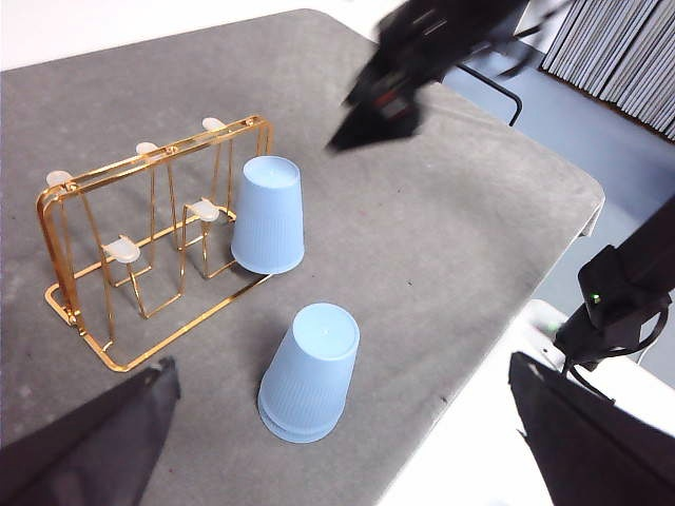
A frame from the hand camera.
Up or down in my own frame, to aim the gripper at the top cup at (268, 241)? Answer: It's down in the gripper's frame.
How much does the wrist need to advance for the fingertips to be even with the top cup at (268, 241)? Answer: Something like 38 centimetres.
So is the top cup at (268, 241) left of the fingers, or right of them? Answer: Left, judging by the image.
